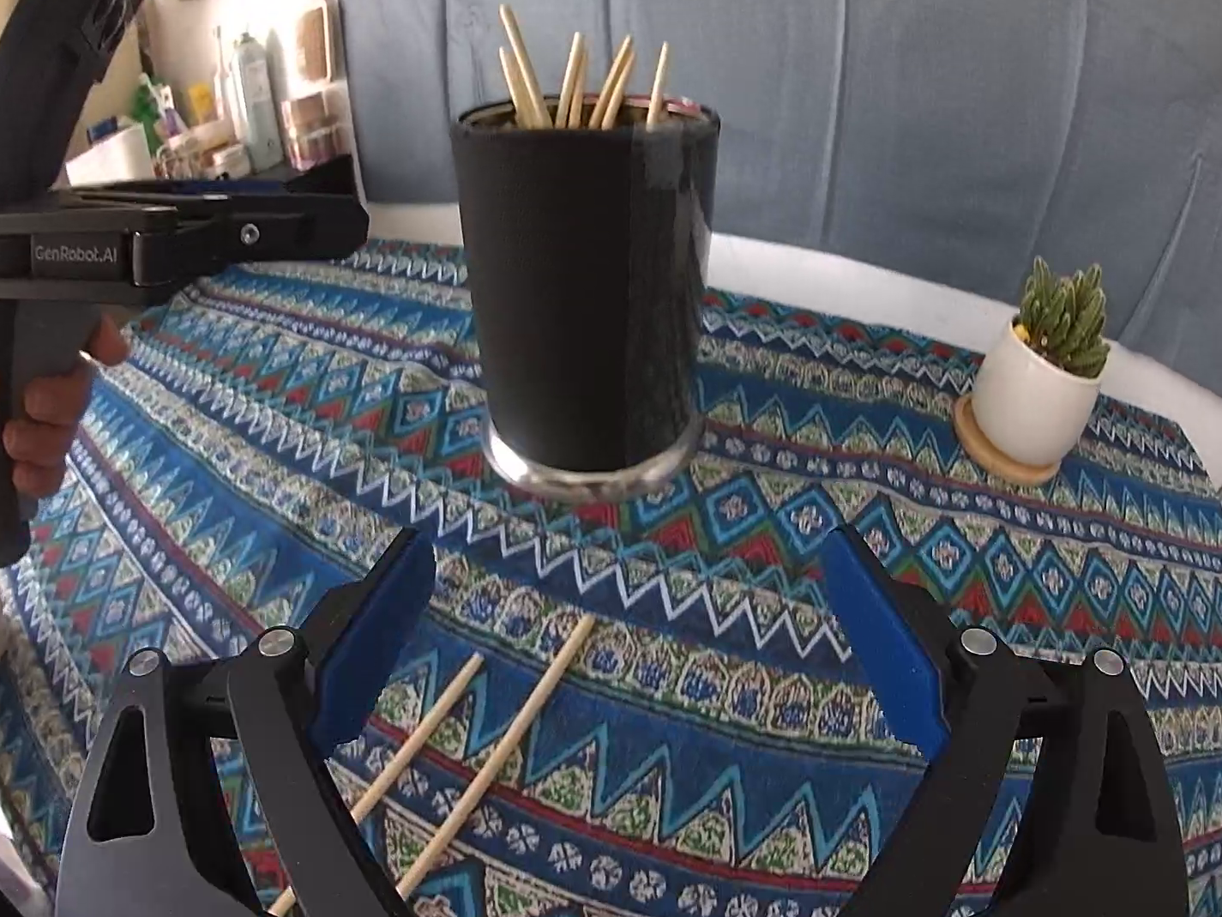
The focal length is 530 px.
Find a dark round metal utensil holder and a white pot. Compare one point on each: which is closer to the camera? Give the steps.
Dark round metal utensil holder: pixel (586, 227), depth: about 17.0 cm
White pot: pixel (1033, 409), depth: about 22.0 cm
Compare the depths: 17.0 < 22.0
Answer: dark round metal utensil holder
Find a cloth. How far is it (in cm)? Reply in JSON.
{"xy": [714, 773], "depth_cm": 14.4}
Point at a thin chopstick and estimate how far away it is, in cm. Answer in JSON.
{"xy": [562, 660], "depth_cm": 17.7}
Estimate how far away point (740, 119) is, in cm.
40.7
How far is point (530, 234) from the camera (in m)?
0.175
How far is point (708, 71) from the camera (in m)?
0.391
